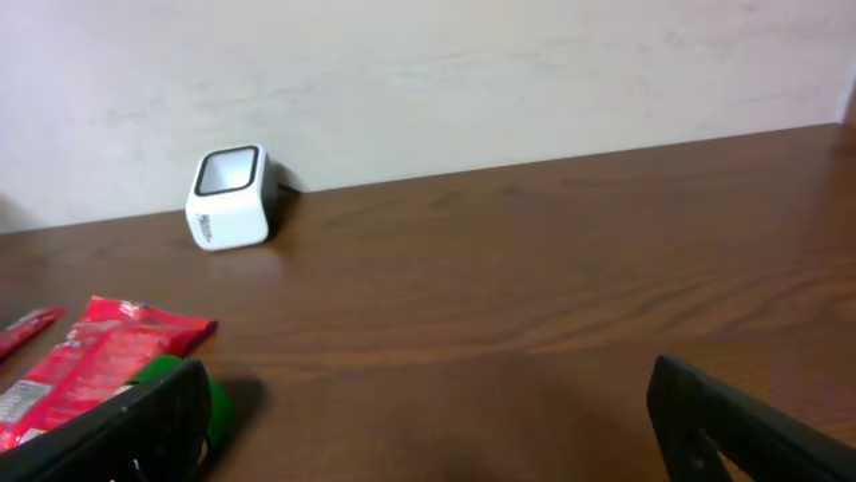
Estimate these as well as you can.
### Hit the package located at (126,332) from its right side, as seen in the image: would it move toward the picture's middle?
no

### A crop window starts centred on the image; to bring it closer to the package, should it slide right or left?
left

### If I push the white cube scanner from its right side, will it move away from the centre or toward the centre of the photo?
away from the centre

